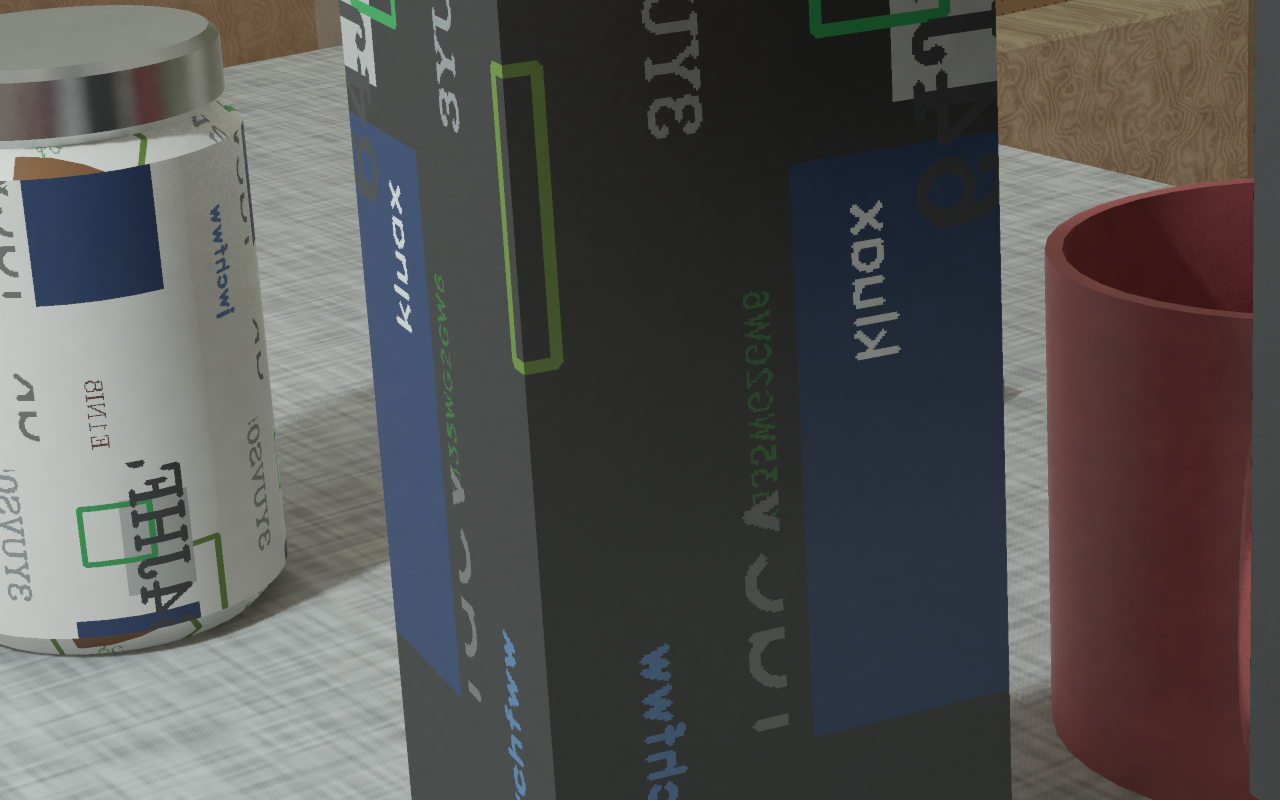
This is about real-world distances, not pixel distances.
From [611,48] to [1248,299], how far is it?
0.211 m

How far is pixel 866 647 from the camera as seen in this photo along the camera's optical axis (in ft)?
1.397

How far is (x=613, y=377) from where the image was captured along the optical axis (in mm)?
398

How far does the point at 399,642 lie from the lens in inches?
18.62

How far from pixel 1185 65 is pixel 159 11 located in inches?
71.85

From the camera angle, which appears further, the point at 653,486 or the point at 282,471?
the point at 282,471

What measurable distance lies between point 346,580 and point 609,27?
265 millimetres

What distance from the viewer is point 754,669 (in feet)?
1.376

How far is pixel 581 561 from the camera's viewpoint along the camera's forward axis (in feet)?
1.324

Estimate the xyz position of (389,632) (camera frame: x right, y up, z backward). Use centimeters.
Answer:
(-5.0, -4.7, -60.0)

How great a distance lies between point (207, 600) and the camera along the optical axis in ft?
1.959

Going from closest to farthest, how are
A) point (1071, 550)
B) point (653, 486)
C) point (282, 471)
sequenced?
point (653, 486)
point (1071, 550)
point (282, 471)

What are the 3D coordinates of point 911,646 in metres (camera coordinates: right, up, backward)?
(0.039, -0.036, -0.429)

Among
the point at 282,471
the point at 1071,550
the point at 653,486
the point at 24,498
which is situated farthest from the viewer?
the point at 282,471

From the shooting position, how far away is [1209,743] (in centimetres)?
49.9

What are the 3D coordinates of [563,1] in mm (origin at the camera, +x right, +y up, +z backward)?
(-10, 51, -380)

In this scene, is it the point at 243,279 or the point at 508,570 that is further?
the point at 243,279

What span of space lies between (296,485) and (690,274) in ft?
0.992

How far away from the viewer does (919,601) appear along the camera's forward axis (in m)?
0.427

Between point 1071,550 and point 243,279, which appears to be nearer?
point 1071,550

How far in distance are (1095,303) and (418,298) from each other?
0.124 m

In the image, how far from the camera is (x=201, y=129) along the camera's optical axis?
58.0cm

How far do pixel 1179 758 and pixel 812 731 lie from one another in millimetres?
103
